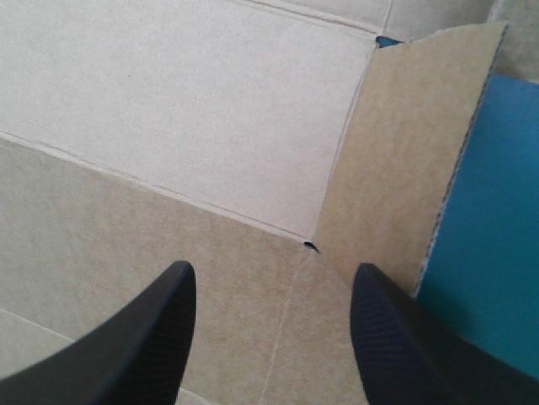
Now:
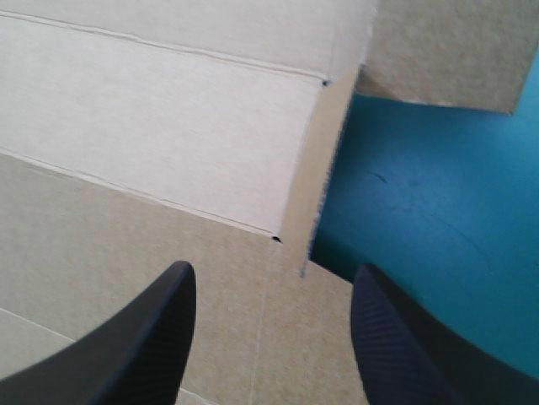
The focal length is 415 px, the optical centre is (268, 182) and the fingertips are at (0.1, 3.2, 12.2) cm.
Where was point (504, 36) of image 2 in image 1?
out of view
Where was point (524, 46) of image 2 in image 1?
out of view
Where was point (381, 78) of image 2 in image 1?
[511, 46]
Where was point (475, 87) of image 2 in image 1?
out of view
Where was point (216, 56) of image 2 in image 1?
out of view
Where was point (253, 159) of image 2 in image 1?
[279, 140]
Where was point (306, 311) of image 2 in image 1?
[339, 326]
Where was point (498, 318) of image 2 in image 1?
out of view
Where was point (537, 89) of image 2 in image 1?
out of view
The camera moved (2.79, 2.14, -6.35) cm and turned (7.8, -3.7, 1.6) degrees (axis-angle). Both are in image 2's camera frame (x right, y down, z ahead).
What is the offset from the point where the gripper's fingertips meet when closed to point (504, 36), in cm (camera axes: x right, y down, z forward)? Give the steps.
Match in image 1: out of view, so can't triangulate
Depth: about 19.9 cm
Right of the camera: about 11.2 cm
Down from the camera: about -6.9 cm
From the fingertips = (right, down, depth) - fingertips = (11.2, -6.9, 19.9) - (0.1, 3.2, 12.2) = (11.1, -10.1, 7.7) cm
Between the fingers? no
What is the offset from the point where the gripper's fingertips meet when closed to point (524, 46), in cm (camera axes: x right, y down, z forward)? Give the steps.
Match in image 1: out of view, so can't triangulate
Depth: about 20.3 cm
Right of the camera = (x - centre x) * depth / focal length = (524 - 268) * 20.3 / 415 = 12.5 cm
Down from the camera = (y - centre y) * depth / focal length = (46 - 182) * 20.3 / 415 = -6.7 cm
From the fingertips = (right, down, depth) - fingertips = (12.5, -6.7, 20.3) - (0.1, 3.2, 12.2) = (12.4, -9.9, 8.1) cm
Between the fingers? no
